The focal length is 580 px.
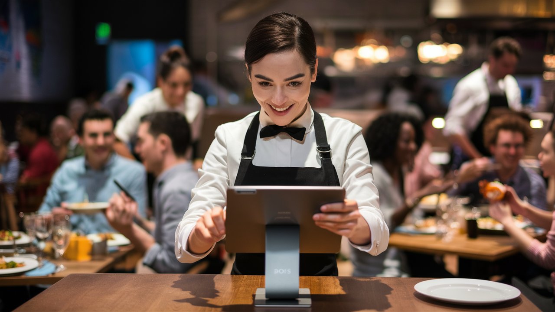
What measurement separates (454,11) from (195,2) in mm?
5374

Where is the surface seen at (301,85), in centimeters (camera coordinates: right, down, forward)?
(7, -21, 169)

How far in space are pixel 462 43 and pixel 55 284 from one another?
9.38 meters

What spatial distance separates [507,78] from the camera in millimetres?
5246

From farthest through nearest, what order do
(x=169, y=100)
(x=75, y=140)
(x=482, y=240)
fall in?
(x=75, y=140) > (x=169, y=100) > (x=482, y=240)

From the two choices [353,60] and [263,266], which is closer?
[263,266]

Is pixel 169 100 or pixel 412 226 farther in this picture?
pixel 169 100

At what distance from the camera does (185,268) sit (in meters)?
2.85

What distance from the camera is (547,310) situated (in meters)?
2.39

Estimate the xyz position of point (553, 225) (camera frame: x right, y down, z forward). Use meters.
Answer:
(1.10, 0.28, 2.29)

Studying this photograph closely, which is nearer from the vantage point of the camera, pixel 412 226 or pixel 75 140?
pixel 412 226

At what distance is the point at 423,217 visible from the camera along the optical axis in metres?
4.48

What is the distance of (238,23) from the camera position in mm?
10766

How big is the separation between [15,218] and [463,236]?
8.79ft

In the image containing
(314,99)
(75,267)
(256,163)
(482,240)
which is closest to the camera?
(256,163)

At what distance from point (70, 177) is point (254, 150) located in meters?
2.30

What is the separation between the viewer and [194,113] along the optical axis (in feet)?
16.0

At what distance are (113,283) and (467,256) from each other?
6.49 feet

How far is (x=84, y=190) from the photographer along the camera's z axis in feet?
12.1

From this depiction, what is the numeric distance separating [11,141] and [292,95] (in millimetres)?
6228

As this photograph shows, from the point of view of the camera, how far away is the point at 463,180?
377 cm

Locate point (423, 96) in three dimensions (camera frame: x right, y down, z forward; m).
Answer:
(2.31, -0.95, 9.12)

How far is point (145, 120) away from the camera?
11.2 feet
